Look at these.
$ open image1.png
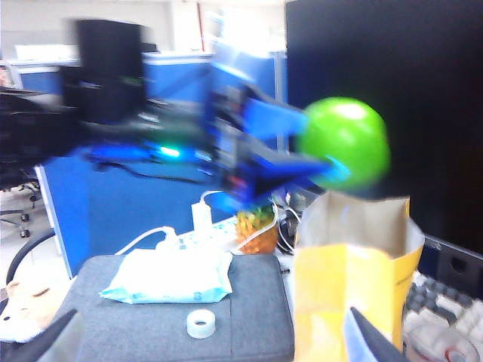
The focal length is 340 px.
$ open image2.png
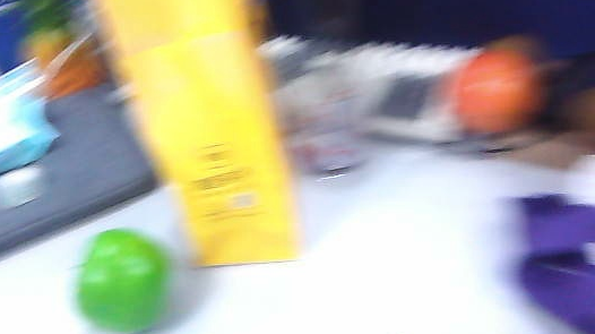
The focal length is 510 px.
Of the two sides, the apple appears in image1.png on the right.
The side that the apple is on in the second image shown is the left.
